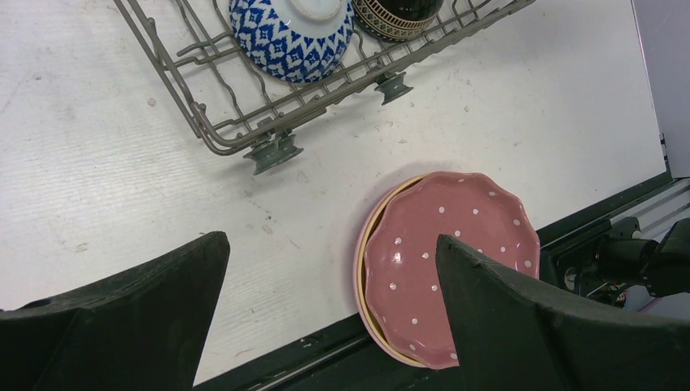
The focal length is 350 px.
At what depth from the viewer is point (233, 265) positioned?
12.28 inches

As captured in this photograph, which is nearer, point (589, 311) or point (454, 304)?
point (589, 311)

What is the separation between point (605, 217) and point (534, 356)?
0.577 meters

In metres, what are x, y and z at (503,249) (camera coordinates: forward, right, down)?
(0.377, 0.172, 0.053)

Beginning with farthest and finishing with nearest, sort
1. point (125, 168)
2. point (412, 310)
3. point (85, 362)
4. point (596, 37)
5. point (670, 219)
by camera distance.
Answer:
point (670, 219) > point (596, 37) > point (412, 310) > point (125, 168) > point (85, 362)

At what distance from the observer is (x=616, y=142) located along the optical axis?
54.0 cm

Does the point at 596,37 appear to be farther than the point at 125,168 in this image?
Yes

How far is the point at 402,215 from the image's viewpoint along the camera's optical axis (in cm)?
34.8

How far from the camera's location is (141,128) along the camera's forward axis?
0.287 metres

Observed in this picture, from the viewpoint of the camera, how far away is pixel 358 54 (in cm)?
36.9

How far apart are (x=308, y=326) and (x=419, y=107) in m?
0.262

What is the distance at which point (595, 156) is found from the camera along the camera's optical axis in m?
0.519

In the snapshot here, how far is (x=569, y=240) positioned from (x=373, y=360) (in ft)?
1.084

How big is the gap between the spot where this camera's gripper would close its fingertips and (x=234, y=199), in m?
0.189

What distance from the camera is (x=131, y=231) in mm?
281

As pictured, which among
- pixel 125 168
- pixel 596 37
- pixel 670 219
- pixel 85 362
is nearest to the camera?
pixel 85 362

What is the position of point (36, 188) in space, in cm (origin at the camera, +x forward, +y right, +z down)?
(25.8, -22.7, -0.8)

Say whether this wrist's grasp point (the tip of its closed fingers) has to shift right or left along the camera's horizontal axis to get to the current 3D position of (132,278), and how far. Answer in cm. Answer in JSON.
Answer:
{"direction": "left", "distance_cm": 5.0}

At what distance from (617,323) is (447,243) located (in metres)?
0.081

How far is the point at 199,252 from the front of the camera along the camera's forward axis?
0.121 metres

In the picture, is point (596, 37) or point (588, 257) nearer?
point (588, 257)

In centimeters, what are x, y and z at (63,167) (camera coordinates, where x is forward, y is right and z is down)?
(26.5, -21.3, -2.5)

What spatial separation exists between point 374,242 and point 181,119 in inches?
8.00

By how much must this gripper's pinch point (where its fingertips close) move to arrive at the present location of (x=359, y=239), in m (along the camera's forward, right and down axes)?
(0.184, 0.020, 0.021)

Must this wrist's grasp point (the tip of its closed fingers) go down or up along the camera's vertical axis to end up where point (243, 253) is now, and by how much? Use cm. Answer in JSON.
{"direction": "down", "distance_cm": 3.1}

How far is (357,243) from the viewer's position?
332 millimetres

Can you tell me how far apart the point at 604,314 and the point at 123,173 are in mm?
315
